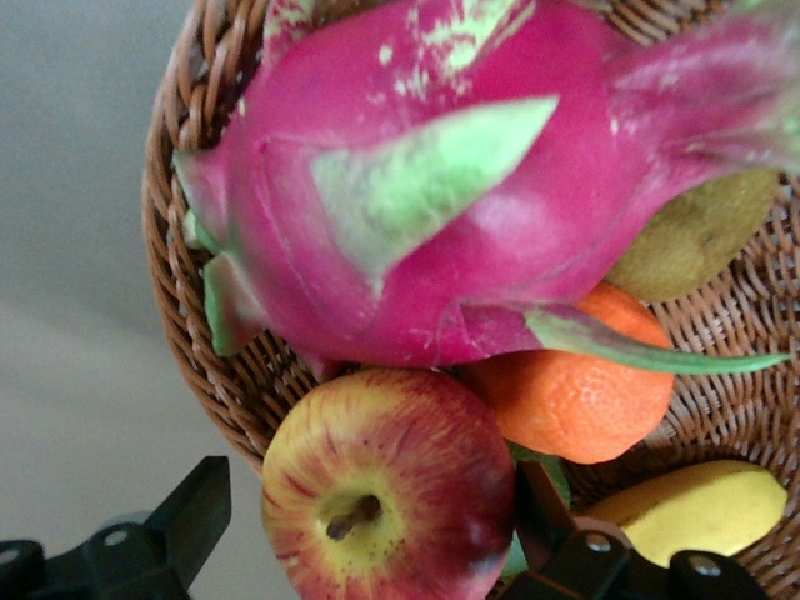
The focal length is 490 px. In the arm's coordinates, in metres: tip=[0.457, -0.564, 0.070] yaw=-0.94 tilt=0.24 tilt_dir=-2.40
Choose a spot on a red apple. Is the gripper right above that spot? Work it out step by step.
Red apple: at (388, 499)
Going straight down, the gripper lands at: (377, 387)
Offset right in the image ≈ 0.005 m
Offset up in the image ≈ 0.029 m, after correcting for the viewing angle (in raw pixels, the point is below the landing spot)
Image right, in the arm's axes = (cos(yaw), sin(yaw)) = (cos(-0.94), sin(-0.94)) = (0.590, -0.808)
Image up, in the arm's axes = (-sin(yaw), cos(yaw)) = (0.808, 0.590)
Move = offset right × image right + offset up × image up = 0.005 × (0.590, -0.808) + 0.029 × (0.808, 0.590) = (0.026, 0.013) m
New position = tip + move = (0.457, -0.564) + (0.026, 0.013) = (0.483, -0.551) m
Distance to move = √(0.026² + 0.013²) = 0.029 m
Lined up (within 0.02 m)? 0.029 ≥ 0.02, so no
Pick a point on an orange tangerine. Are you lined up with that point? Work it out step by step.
Orange tangerine: at (575, 388)
Going straight down, the gripper lands at: (377, 387)
Offset right in the image ≈ 0.064 m
Offset up in the image ≈ 0.039 m
Image right, in the arm's axes = (cos(yaw), sin(yaw)) = (cos(-0.94), sin(-0.94)) = (0.590, -0.808)
Image up, in the arm's axes = (-sin(yaw), cos(yaw)) = (0.808, 0.590)
Move = offset right × image right + offset up × image up = 0.064 × (0.590, -0.808) + 0.039 × (0.808, 0.590) = (0.069, -0.029) m
New position = tip + move = (0.457, -0.564) + (0.069, -0.029) = (0.526, -0.593) m
Distance to move = √(0.069² + (-0.029)²) = 0.075 m
Lined up (within 0.02 m)? 0.075 ≥ 0.02, so no
